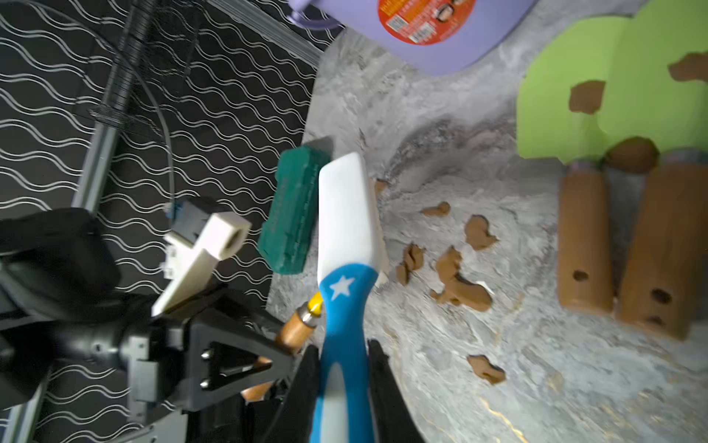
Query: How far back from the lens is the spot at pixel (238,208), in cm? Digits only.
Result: 65.1
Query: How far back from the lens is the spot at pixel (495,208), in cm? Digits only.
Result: 21.3
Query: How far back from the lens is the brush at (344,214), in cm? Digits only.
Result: 14.2
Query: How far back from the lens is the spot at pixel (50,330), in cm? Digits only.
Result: 18.8
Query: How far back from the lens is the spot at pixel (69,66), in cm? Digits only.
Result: 47.5
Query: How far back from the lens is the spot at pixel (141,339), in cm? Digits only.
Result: 16.4
